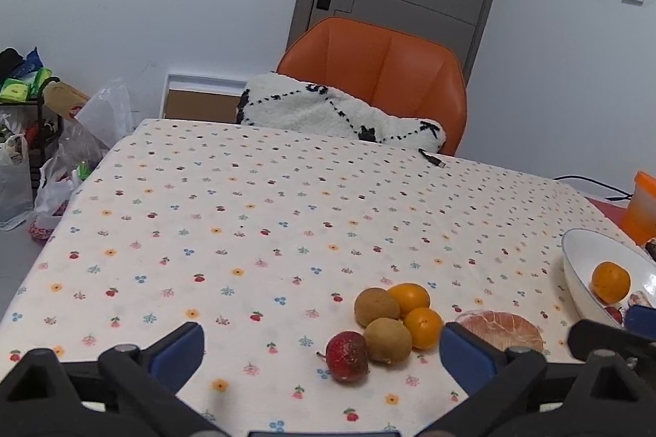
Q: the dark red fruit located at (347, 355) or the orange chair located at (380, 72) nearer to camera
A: The dark red fruit
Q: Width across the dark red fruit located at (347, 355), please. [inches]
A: 0.8 in
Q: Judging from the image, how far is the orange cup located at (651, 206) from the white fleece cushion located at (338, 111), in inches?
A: 26.2 in
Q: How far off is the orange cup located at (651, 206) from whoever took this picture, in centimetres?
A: 46.3 cm
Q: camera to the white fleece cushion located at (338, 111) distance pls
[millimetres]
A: 847 mm
